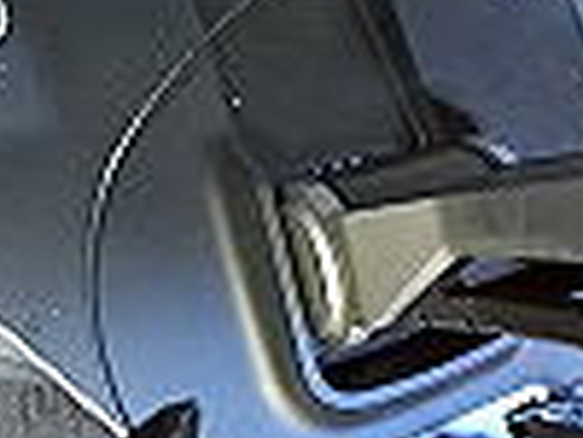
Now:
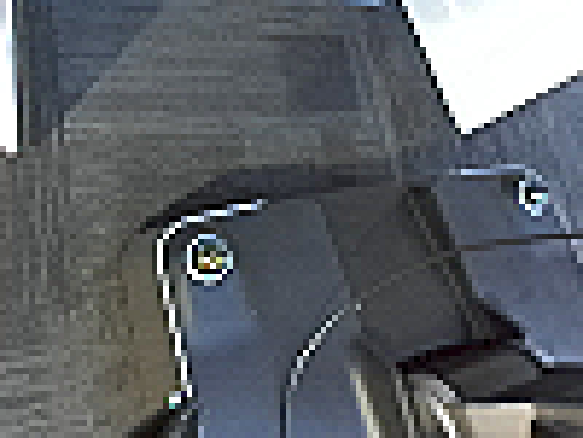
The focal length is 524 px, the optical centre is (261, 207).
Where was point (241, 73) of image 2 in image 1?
out of view
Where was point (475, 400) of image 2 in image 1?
[364, 206]
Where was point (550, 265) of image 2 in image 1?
[544, 43]
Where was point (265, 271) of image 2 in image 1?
[73, 39]
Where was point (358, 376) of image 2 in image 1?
[216, 195]
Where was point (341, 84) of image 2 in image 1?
out of view
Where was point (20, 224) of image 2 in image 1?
out of view
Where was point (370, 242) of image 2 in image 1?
[268, 13]
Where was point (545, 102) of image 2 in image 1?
out of view
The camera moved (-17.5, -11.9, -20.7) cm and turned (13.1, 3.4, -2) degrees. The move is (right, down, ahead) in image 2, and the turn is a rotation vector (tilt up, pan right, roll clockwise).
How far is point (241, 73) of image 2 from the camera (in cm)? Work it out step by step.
Match in image 1: out of view, so can't triangulate
Depth by eye ≈ 102.6 cm
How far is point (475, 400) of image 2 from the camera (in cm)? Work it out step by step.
Match in image 1: (364, 206)
Lens distortion: small
Corrected for the turn = (364, 206) rotated by (-13.1, -3.4, 2) degrees = (332, 330)
Disparity in x = 332 - 475 = -143 px
Pixels from centre = 332 - 261 = 71 px
Depth = (focal length * move right - pixels from centre * move ahead) / disparity = (524 * (-17.5) - 71 * (-20.7)) / (-143) = (-9170 - (-1469.7)) / (-143) = -7700.3 / (-143) = 53.8 cm
